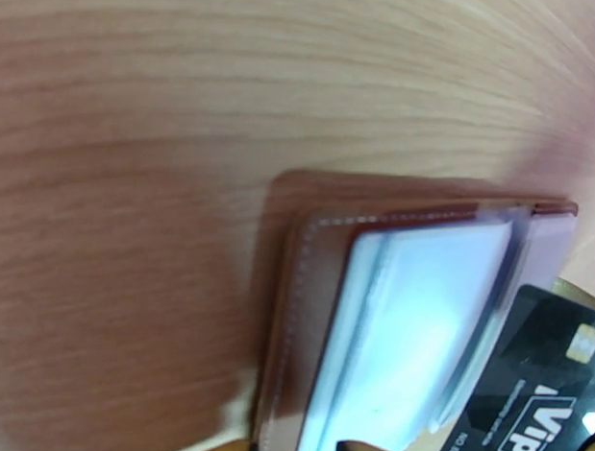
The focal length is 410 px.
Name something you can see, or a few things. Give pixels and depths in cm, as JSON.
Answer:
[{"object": "credit card", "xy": [565, 379], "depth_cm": 10.5}]

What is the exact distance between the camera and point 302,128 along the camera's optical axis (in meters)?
0.070

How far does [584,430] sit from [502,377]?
4.2 centimetres

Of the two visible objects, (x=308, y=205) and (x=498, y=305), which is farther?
(x=498, y=305)

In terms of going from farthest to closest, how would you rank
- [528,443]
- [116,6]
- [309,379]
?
[528,443] > [309,379] > [116,6]

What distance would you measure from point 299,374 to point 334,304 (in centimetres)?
2.0

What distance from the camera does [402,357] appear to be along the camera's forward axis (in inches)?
3.95

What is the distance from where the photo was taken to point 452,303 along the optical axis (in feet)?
0.334

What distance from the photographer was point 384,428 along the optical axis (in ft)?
0.378

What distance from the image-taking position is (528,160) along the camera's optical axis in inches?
4.66

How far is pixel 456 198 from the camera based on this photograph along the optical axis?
4.05 inches

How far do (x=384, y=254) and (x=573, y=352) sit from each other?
0.086 meters

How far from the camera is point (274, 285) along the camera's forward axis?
8.1cm

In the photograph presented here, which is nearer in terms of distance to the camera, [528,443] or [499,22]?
[499,22]

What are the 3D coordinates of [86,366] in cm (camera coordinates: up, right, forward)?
(-2.6, -4.0, 6.5)

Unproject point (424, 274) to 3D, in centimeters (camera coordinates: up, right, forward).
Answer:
(-1.1, 2.9, 8.9)

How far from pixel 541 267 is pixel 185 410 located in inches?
5.08

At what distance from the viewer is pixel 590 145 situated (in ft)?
0.496
